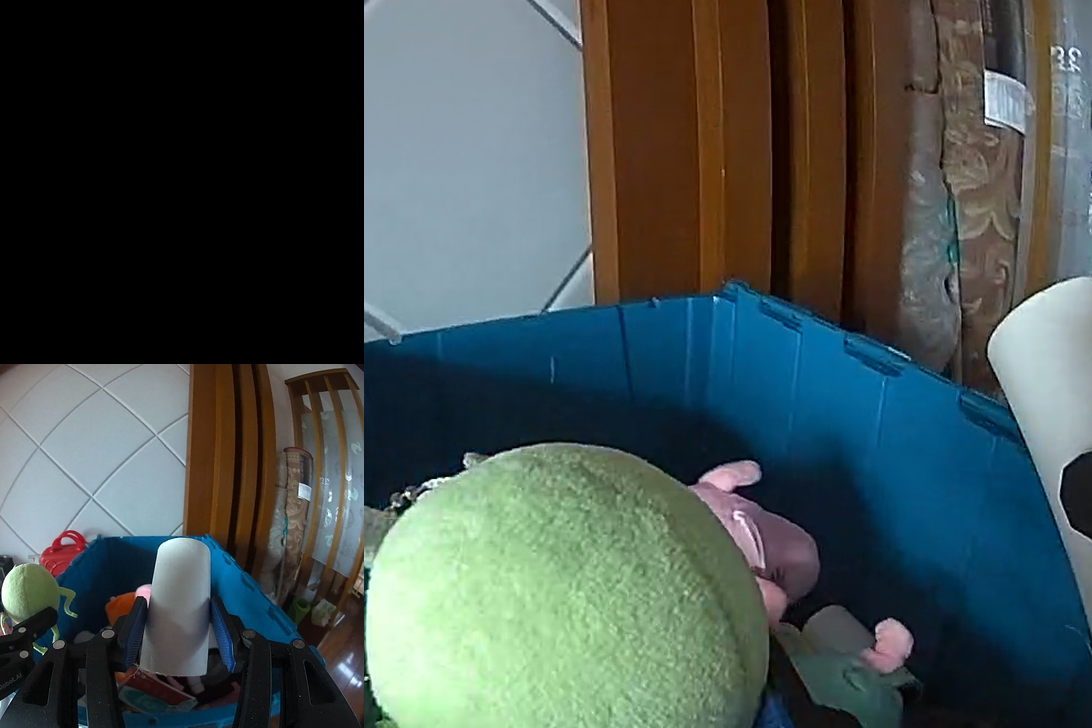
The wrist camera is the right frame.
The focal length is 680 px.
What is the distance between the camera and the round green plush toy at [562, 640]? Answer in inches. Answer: 3.2in
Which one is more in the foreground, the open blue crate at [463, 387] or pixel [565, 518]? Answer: Pixel [565, 518]
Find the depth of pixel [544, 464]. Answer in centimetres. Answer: 9.8cm
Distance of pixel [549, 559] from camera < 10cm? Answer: Yes
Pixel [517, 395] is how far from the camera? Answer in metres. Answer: 0.562m
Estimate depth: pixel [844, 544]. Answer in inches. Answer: 19.6in
